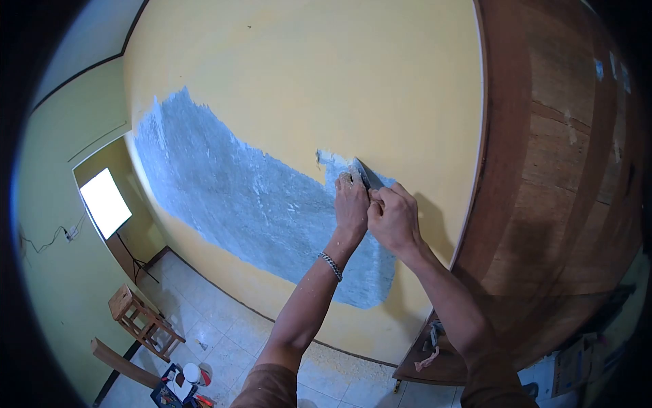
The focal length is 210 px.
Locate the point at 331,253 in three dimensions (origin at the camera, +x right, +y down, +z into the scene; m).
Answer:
(0.009, 0.087, 0.363)

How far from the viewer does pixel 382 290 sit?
2.178ft

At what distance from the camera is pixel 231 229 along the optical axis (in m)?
0.950

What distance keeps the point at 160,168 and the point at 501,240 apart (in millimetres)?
1798

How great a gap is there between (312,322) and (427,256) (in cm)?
21.6

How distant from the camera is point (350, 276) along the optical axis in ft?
2.297

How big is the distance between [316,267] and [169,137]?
1084mm

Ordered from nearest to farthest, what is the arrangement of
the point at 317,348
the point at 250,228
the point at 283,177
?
the point at 283,177
the point at 250,228
the point at 317,348

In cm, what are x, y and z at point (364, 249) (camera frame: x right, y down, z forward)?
(11.2, 13.4, 59.8)

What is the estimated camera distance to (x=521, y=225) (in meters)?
0.247

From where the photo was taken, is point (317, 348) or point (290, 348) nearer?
point (290, 348)

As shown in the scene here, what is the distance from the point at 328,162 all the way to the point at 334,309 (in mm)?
734

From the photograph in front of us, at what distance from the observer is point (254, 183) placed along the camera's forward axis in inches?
26.34

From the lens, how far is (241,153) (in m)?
0.629

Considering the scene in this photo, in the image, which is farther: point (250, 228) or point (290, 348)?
point (250, 228)

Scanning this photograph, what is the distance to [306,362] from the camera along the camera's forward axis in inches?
51.70

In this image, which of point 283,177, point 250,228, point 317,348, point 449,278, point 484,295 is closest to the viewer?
point 449,278

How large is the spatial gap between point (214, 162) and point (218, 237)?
0.552 metres

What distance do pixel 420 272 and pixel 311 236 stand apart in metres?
0.443

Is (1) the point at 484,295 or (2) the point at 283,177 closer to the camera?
(1) the point at 484,295

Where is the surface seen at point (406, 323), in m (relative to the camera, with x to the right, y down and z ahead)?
(0.331, 0.504, 0.727)

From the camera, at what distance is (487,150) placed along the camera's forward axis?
0.230m

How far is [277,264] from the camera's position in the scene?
35.67 inches
